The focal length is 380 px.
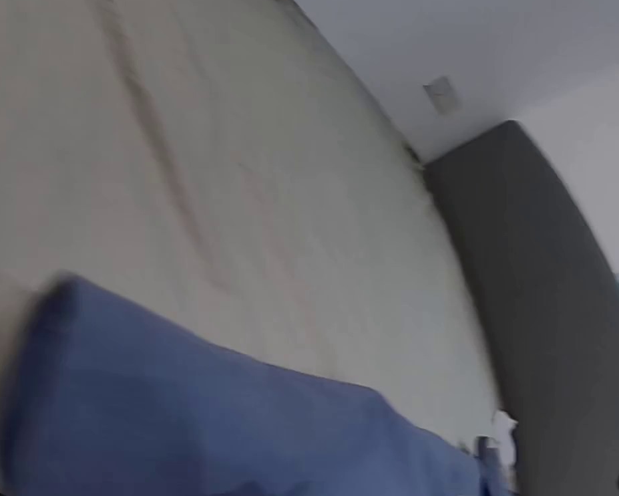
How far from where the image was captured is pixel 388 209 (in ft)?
2.057

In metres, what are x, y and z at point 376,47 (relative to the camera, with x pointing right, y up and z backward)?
(0.270, 0.739, -1.297)

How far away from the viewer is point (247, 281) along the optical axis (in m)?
0.198

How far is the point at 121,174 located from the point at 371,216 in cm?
38.0

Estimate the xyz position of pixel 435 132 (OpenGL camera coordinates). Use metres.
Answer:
(0.559, 0.511, -1.595)

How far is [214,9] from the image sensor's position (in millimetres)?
439

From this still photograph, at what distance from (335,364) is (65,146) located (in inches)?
7.78

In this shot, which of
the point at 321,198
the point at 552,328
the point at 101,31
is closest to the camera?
the point at 101,31

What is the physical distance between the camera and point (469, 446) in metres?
0.497

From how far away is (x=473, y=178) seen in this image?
146.1 cm

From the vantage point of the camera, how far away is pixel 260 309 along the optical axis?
195 mm

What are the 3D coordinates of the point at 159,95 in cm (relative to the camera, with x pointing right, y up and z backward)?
(-8.9, 9.9, -21.6)

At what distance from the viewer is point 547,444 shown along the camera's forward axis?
862mm

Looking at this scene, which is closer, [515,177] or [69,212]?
[69,212]

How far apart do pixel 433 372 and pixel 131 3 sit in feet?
1.656

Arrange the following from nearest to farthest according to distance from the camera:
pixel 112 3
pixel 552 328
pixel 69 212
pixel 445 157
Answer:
pixel 69 212 → pixel 112 3 → pixel 552 328 → pixel 445 157

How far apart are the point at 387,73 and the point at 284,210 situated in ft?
4.313

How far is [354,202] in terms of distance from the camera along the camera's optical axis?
462mm

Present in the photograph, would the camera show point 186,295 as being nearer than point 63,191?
No

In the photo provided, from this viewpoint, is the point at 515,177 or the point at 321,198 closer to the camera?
the point at 321,198

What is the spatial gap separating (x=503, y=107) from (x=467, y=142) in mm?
244

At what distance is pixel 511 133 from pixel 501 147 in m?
0.086

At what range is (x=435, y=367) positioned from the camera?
1.518ft
